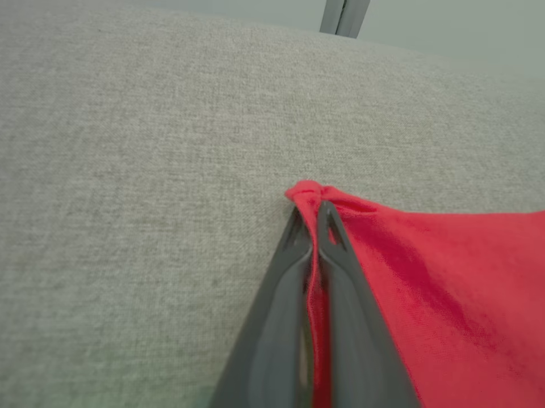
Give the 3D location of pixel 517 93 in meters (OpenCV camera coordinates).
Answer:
(0.204, -0.093, 0.200)

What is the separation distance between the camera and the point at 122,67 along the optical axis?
5.69 inches

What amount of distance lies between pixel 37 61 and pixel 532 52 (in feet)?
2.77

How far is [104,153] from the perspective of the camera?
0.11m

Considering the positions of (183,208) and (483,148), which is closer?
(183,208)

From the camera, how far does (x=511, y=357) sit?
8.0 cm

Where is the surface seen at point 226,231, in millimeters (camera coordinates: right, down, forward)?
(-15, 9, 98)

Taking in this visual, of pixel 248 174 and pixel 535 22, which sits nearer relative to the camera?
pixel 248 174

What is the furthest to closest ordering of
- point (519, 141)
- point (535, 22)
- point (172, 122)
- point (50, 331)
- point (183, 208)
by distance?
point (535, 22)
point (519, 141)
point (172, 122)
point (183, 208)
point (50, 331)

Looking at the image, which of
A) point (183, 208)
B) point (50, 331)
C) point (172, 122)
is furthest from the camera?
point (172, 122)

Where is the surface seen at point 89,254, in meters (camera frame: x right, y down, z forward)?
(-0.054, 0.015, 0.089)

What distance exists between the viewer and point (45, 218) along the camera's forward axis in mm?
94

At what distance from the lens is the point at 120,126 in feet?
0.39

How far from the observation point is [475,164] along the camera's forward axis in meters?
0.13

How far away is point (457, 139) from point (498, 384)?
12.1 centimetres

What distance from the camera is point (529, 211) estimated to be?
0.391 feet

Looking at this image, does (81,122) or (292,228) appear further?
(81,122)

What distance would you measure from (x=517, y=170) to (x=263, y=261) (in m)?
0.15

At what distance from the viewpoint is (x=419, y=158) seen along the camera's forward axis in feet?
0.43

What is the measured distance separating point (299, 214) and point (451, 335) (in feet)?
0.21

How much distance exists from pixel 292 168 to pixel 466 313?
0.274ft

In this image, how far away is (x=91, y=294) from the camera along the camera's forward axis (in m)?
0.08

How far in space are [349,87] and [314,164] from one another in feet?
0.24
